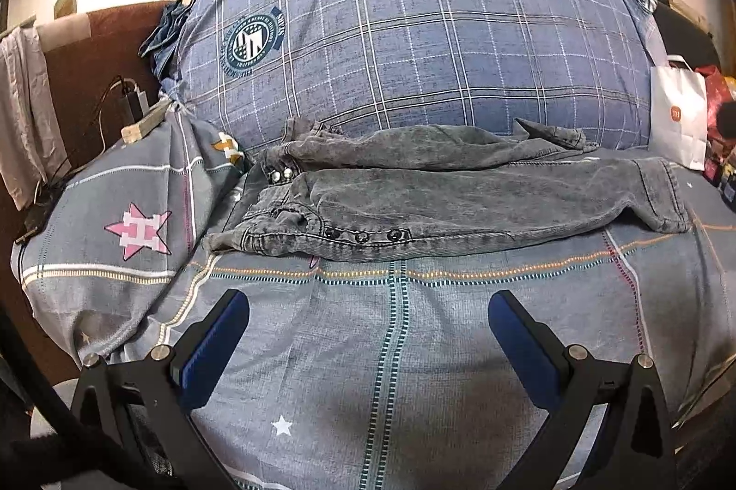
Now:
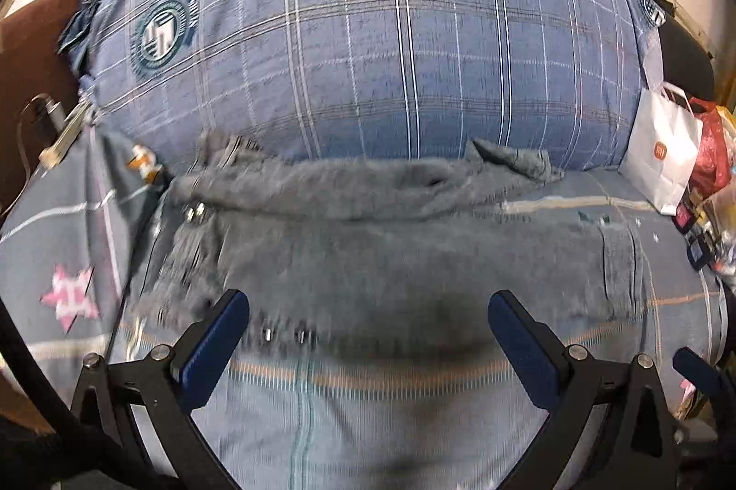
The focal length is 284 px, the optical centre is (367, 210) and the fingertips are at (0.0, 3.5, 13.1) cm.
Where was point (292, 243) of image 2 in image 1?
[378, 185]
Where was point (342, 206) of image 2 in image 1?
[419, 156]
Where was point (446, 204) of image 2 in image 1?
[504, 156]
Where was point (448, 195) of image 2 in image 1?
[505, 150]
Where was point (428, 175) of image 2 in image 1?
[487, 136]
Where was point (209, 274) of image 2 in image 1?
[301, 205]
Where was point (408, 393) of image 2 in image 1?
[502, 279]
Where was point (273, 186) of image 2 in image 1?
[361, 141]
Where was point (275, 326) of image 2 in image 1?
[368, 233]
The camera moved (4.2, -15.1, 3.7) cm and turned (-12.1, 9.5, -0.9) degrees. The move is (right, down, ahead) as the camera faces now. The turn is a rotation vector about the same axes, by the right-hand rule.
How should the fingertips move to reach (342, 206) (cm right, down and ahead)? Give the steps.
Same point in image 1: (419, 156)
Lens distortion: small
Without the rotation = (419, 156) rotated by (12.1, -9.5, 0.9) degrees = (374, 92)
Disparity in y = 92 − 206 = -114 px
Pixels from centre = 92 − 210 = -118 px
Depth = (focal length × move down − pixels from centre × move ahead) ÷ disparity = (284 × (-15.1) − (-118) × 3.7) ÷ (-114) = (-4288.4 − (-436.6)) ÷ (-114) = -3851.8 ÷ (-114) = 33.8 cm
Right of the camera = (x − centre x) × depth ÷ focal length = (342 − 367) × 33.8 ÷ 284 = -3.0 cm
Down from the camera = (y − centre y) × depth ÷ focal length = (206 − 210) × 33.8 ÷ 284 = -0.5 cm
Offset = (right, down, depth) − fingertips = (-3.0, -0.5, 33.8) − (0.0, 3.5, 13.1) = (-3.0, -4.0, 20.7) cm
If I closed now, would that point be between the fingertips? no
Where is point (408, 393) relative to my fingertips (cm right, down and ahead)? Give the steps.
Same point in image 1: (502, 279)
Lens distortion: too large to triangulate
Depth by eye ≈ 21.4 cm
Right of the camera ≈ 3.7 cm
Down from the camera ≈ 16.4 cm
Offset = (right, down, depth) − fingertips = (3.7, 16.4, 21.4) − (0.0, 3.5, 13.1) = (3.7, 12.9, 8.3) cm
If I closed now, would that point be between the fingertips? no
